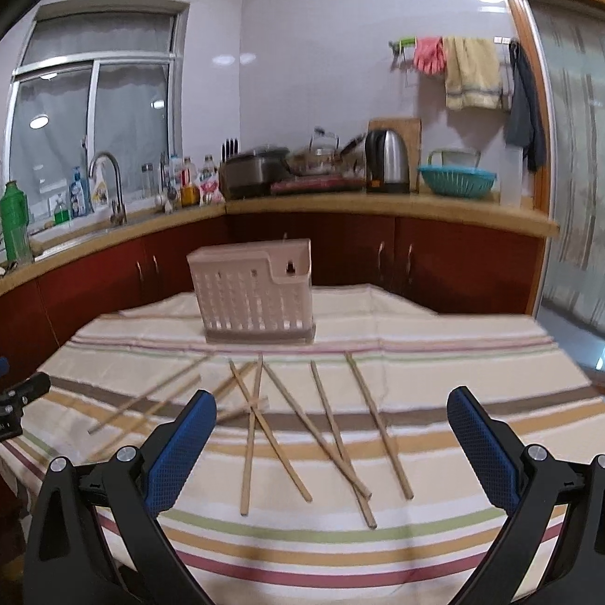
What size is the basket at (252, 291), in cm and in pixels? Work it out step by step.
Physical span ≈ 15.8 cm
Edges: (248, 243), (253, 342)
Span in pixels = √((253 - 248)² + (342 - 243)²) = 99 px
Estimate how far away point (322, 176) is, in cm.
101.1
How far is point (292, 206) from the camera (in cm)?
86.0
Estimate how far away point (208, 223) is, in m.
1.011
